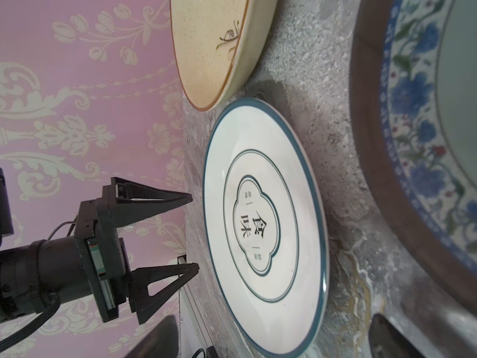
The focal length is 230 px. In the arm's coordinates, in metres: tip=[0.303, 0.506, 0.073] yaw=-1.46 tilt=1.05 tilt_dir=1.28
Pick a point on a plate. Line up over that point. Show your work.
Plate: at (266, 227)
Going straight down, the gripper lands at: (352, 290)
Error right in the picture ~ -0.075 m
Error up in the picture ~ 0.016 m
Picture right, in the arm's axes = (cos(yaw), sin(yaw)) = (cos(-1.46), sin(-1.46)) = (0.111, -0.994)
Picture up, in the arm's axes = (-sin(yaw), cos(yaw)) = (0.994, 0.111)
Move = error right * picture right + error up * picture up = -0.075 * (0.111, -0.994) + 0.016 * (0.994, 0.111) = (0.008, 0.076) m
Target = tip + move = (0.303, 0.506) + (0.008, 0.076) = (0.311, 0.582) m
Length of the move = sqrt(0.008**2 + 0.076**2) = 0.076 m
Already lined up (within 0.02 m)? 0.076 >= 0.02, so no
